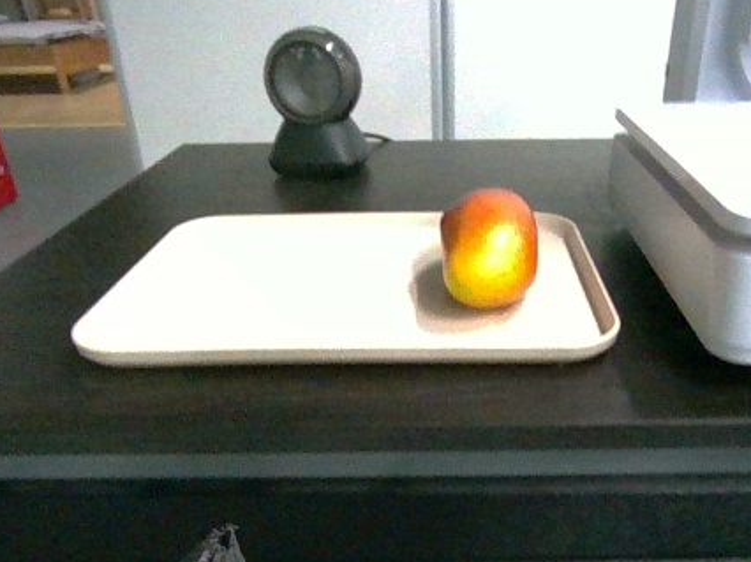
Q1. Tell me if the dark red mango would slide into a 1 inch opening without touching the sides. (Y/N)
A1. N.

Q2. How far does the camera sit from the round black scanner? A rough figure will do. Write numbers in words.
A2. Twenty-seven inches.

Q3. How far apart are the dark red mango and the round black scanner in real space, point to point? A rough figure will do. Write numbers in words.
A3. Fifteen inches.

